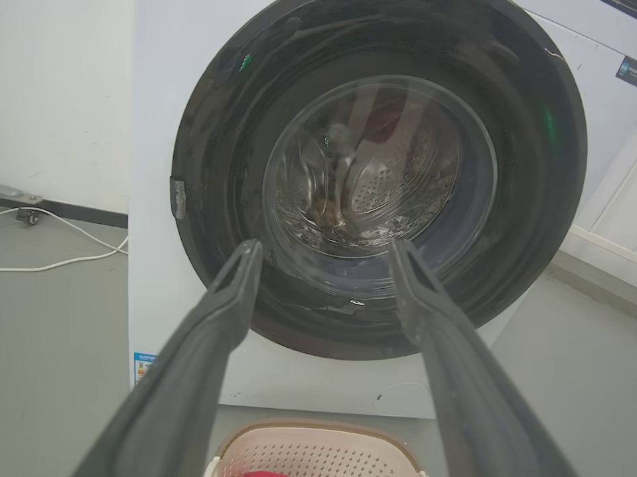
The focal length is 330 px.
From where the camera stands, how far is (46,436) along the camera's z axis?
1.749ft

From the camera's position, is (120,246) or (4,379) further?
(120,246)

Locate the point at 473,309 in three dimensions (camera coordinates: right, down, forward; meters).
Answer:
(0.234, 0.108, 0.482)

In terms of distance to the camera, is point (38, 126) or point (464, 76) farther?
point (38, 126)

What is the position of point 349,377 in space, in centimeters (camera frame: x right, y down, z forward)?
(5.8, 25.5, 60.1)

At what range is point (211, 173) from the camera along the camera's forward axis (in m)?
0.373

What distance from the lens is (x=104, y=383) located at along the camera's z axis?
2.078 ft

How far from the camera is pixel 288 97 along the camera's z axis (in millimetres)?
351

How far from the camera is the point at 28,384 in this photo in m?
0.597

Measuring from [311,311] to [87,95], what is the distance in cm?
90.5

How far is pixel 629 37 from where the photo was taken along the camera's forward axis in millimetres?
372

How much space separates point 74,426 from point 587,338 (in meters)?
1.506

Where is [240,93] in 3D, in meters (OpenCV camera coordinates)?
(-0.080, -0.150, 0.333)

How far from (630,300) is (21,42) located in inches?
95.51

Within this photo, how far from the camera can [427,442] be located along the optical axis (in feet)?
2.179

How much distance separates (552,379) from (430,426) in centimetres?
48.6

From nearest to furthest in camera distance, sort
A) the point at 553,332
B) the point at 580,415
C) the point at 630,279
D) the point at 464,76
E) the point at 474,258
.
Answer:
1. the point at 464,76
2. the point at 474,258
3. the point at 580,415
4. the point at 553,332
5. the point at 630,279

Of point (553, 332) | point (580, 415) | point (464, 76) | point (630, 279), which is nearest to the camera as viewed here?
point (464, 76)

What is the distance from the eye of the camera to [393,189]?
0.474 metres

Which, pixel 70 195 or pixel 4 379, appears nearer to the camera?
pixel 4 379

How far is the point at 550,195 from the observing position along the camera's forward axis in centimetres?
40.1

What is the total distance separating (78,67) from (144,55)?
0.750 meters

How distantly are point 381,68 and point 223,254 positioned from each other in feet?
0.958
